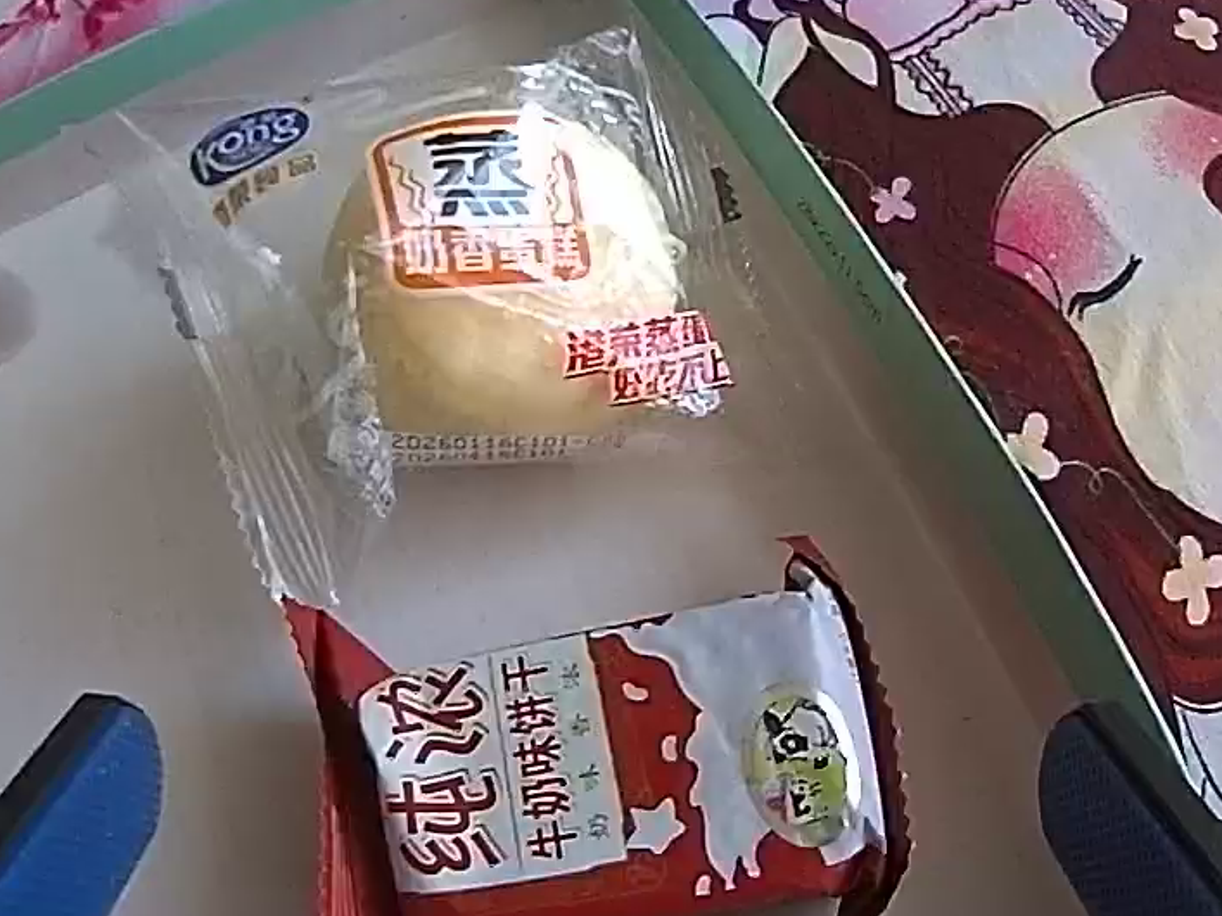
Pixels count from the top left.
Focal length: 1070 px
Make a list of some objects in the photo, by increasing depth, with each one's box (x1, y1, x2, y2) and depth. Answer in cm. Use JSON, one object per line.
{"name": "small clear snack packet", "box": [131, 31, 754, 565], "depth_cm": 14.2}
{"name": "wrapped round bread", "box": [332, 105, 681, 439], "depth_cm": 14.5}

